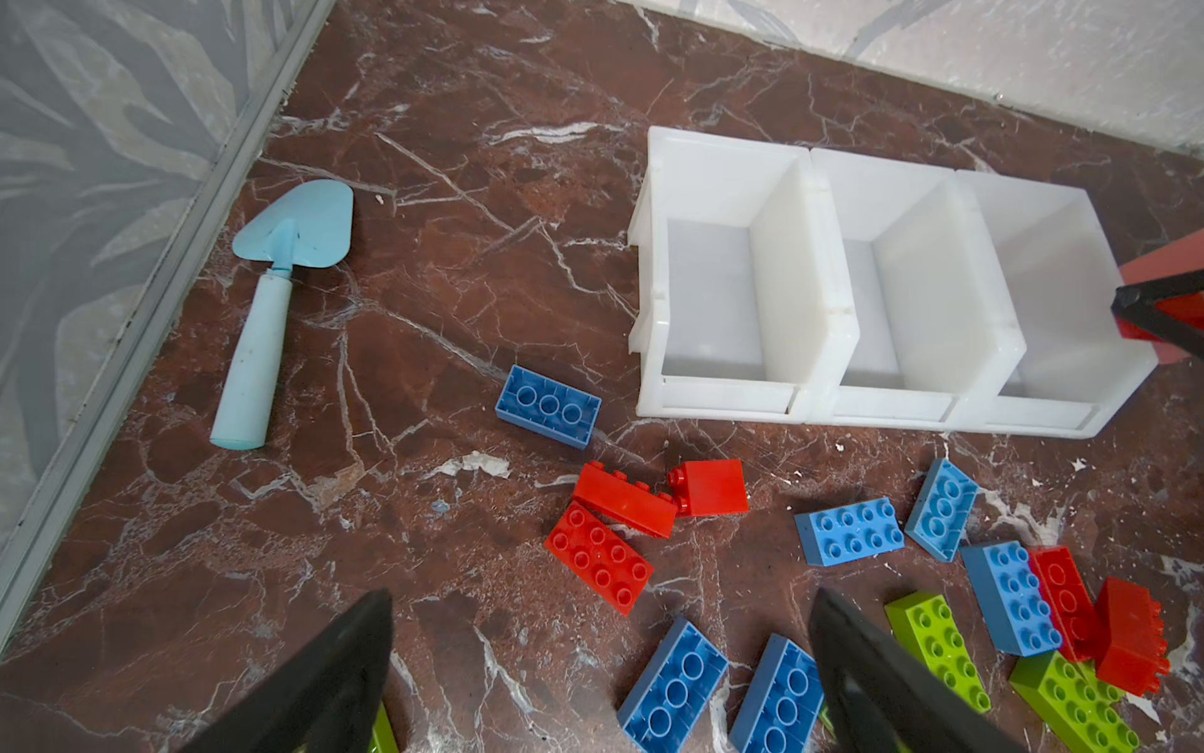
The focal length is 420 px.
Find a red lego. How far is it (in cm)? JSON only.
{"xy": [583, 542], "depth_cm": 26.1}
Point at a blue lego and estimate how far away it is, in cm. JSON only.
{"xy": [662, 707], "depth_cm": 23.6}
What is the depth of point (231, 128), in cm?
38.8
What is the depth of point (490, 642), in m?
0.25
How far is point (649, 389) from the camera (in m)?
0.27
